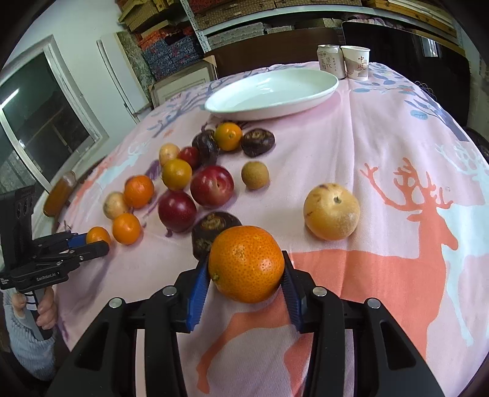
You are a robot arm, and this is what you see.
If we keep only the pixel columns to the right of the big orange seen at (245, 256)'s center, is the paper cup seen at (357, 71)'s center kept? Yes
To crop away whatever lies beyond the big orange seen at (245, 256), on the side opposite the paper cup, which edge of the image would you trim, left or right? Left
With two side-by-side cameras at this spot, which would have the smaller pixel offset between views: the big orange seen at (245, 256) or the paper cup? The paper cup
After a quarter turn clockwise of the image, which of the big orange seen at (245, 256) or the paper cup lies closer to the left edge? The big orange
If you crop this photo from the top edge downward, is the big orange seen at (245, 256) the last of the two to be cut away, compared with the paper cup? Yes
